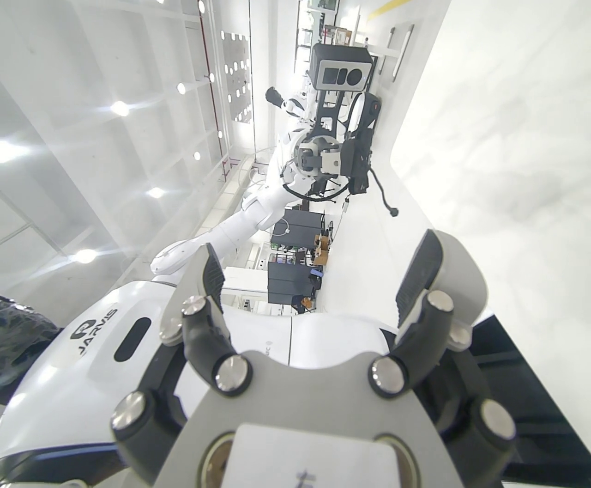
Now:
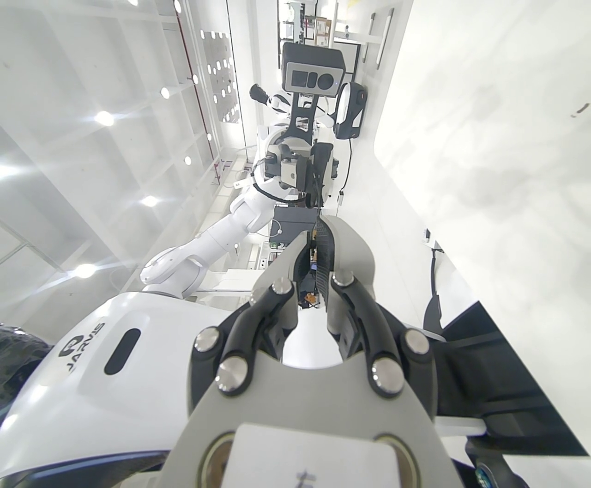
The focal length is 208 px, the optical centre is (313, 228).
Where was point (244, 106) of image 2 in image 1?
[257, 107]
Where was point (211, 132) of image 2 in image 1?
[222, 130]
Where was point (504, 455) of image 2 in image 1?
[502, 481]
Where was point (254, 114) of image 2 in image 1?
[266, 116]
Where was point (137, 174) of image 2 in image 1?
[147, 165]
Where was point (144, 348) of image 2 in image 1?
[154, 337]
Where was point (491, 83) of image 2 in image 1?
[522, 100]
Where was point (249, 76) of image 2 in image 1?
[264, 79]
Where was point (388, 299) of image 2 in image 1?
[387, 310]
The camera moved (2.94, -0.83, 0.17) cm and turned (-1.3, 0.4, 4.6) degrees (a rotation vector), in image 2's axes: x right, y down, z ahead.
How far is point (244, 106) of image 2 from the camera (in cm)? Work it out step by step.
In image 1: (257, 107)
Lens distortion: small
Corrected for the turn = (257, 107) rotated by (1.3, -0.4, -4.6) degrees = (245, 105)
Parallax in x = 245 - 244 = 1 px, too small to triangulate
Depth ~ 693.8 cm
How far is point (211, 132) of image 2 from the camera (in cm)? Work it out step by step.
In image 1: (222, 130)
Lens distortion: small
Corrected for the turn = (222, 130) rotated by (1.3, -0.4, -4.6) degrees = (211, 132)
Parallax in x = 211 - 211 = 0 px, too small to triangulate
Depth ~ 715.6 cm
